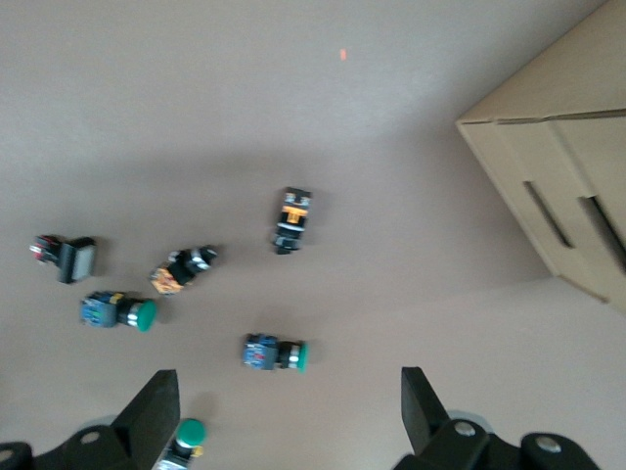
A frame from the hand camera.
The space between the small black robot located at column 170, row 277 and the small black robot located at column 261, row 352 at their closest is 10.0 cm.
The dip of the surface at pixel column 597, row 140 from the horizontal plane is 90°.
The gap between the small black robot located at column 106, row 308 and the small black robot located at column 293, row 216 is 16.5 cm.
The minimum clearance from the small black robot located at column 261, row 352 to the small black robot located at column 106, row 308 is 11.2 cm.
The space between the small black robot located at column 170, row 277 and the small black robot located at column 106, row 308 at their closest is 2.1 cm.
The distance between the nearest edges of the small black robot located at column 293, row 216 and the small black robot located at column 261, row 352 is 11.5 cm.
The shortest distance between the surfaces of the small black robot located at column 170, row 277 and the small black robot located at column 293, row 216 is 7.0 cm.
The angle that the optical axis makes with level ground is 75°.
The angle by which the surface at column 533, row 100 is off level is 90°.
